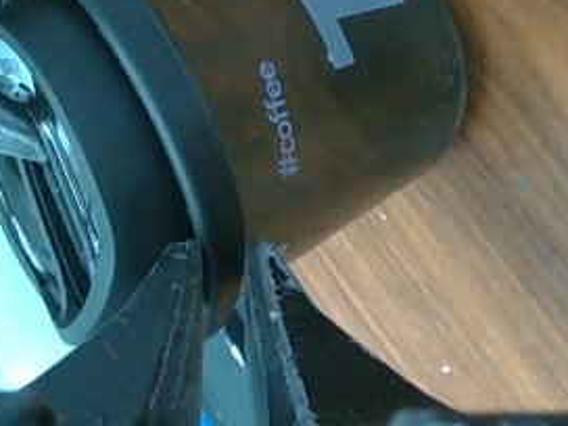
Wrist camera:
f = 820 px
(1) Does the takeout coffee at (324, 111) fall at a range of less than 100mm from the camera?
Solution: no
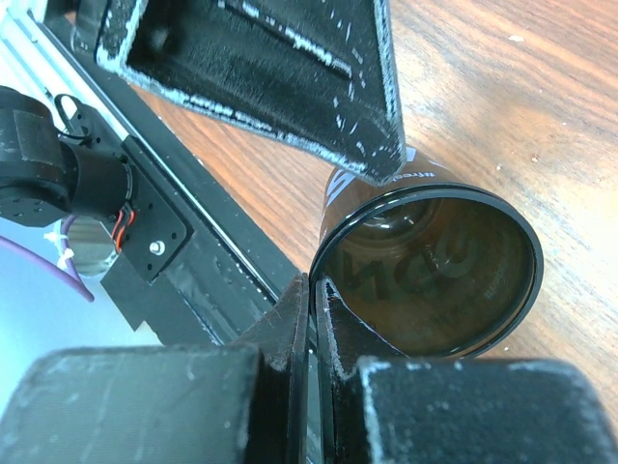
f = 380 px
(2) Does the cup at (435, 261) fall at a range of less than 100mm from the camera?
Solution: no
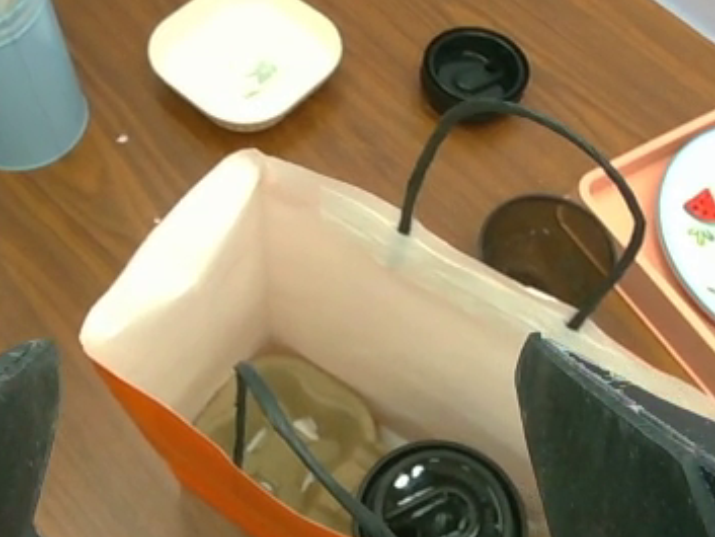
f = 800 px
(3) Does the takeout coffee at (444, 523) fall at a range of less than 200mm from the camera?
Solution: no
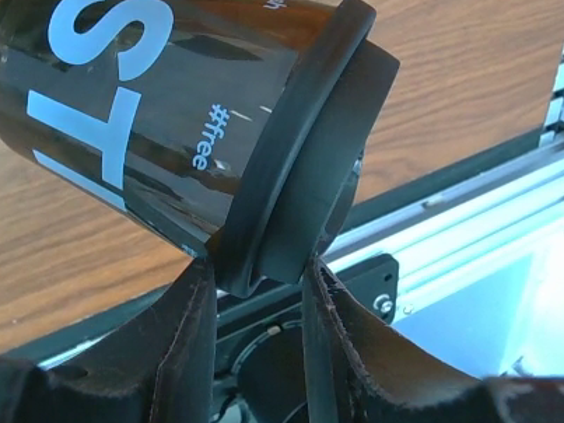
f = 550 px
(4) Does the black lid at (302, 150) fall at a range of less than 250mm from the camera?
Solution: yes
